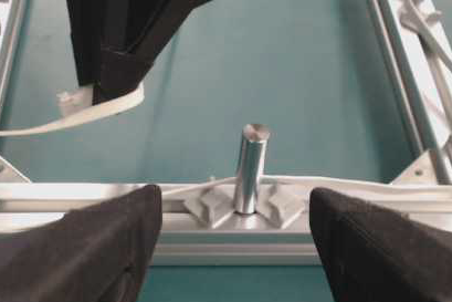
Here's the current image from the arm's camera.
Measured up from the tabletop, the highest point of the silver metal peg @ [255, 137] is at 8.1 centimetres.
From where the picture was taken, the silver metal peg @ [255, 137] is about 30.7 centimetres away.
